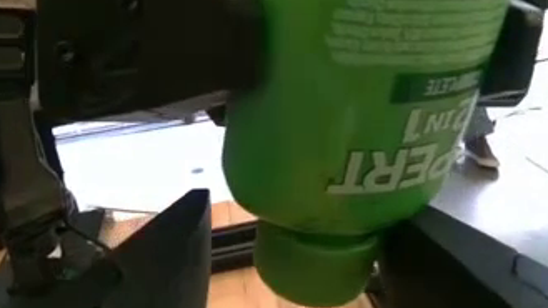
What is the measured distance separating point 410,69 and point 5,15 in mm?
112

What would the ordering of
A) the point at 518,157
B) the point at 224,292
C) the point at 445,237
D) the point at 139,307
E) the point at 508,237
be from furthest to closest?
the point at 518,157 > the point at 508,237 > the point at 224,292 > the point at 445,237 > the point at 139,307

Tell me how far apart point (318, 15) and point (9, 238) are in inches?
24.72

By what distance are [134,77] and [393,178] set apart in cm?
5.8

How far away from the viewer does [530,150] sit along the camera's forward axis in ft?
9.171

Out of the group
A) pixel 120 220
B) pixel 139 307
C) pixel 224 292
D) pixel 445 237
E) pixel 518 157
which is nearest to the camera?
pixel 139 307

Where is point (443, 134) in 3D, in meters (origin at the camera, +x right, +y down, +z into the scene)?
(0.026, -0.003, 0.083)

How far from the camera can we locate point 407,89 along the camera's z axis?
7.5 cm

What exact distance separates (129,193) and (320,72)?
294.8 cm

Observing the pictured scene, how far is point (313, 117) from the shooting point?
0.077 m

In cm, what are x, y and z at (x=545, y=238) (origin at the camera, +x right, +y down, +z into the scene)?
(101.8, 31.4, 209.5)

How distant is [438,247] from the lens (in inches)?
3.15

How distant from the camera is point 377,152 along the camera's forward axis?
3.15 inches

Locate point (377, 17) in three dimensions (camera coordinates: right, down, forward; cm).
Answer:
(1.3, -1.8, 6.9)

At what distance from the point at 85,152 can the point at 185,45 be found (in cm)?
373.6

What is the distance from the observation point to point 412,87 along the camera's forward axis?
0.244 feet

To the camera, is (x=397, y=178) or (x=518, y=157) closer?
(x=397, y=178)

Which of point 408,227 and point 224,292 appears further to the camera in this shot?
point 224,292

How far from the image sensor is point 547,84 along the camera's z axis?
3555 millimetres

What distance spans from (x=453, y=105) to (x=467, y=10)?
1.5 cm

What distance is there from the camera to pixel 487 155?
2797mm

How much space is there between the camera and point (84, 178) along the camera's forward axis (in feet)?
10.461

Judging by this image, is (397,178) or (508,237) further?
(508,237)
